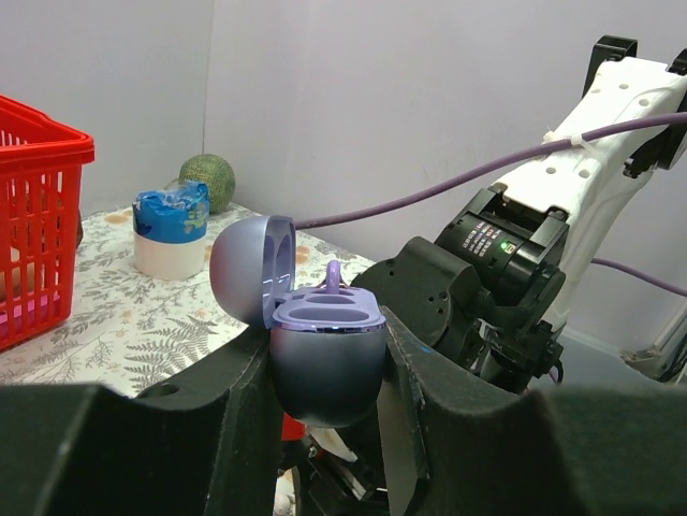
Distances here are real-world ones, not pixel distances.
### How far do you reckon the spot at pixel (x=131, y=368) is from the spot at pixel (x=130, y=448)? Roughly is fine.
20 inches.

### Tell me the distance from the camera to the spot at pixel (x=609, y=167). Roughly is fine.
12 inches.

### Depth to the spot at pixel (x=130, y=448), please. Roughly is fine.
2 inches.

